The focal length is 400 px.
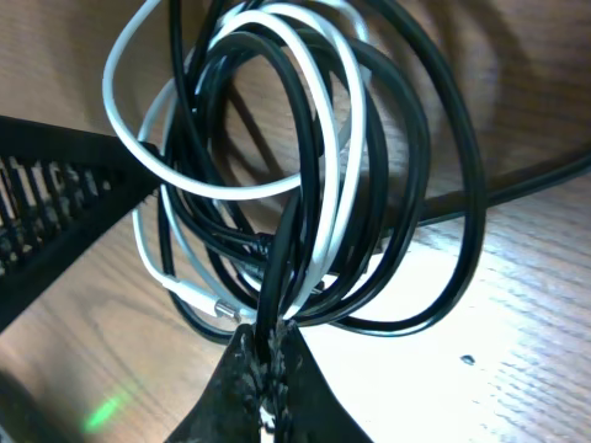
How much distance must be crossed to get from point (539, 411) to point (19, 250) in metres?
0.162

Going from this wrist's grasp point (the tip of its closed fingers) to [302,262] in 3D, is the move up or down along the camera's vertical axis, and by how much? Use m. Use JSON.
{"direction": "up", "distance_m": 0.024}

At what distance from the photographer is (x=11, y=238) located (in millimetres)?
104

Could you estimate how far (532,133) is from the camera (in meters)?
0.108

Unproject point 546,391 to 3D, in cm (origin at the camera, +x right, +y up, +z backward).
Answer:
(7.4, -5.1, -12.6)

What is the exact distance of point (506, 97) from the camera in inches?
4.25

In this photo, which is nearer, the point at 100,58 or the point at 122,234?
the point at 100,58

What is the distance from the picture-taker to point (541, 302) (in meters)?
0.119

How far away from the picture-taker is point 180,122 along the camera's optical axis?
0.139m

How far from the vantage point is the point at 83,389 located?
0.934 feet

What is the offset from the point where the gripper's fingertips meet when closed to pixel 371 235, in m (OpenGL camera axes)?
(0.030, 0.031, -0.018)

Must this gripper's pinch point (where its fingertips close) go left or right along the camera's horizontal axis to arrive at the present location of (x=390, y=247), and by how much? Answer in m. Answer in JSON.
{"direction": "right", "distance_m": 0.035}

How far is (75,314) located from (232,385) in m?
0.239

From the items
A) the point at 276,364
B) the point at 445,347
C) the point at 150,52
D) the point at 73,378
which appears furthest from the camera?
the point at 73,378

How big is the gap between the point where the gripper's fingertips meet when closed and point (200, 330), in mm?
75

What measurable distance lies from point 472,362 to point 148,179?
124 mm

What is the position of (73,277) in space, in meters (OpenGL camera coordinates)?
(-0.143, -0.036, -0.244)

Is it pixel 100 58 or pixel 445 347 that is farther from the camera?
pixel 100 58

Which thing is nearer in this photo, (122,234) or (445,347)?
(445,347)

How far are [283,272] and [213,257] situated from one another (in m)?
0.057

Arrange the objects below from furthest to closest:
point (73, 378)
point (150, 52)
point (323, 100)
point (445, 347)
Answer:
point (73, 378)
point (150, 52)
point (445, 347)
point (323, 100)

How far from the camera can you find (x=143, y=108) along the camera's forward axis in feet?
0.558

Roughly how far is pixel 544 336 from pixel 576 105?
2.53 inches

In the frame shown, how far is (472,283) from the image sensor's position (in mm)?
127

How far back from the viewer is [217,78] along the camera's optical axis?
135mm

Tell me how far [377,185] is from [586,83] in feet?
0.173

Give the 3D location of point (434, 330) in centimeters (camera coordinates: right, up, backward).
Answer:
(4.5, -3.6, -13.7)
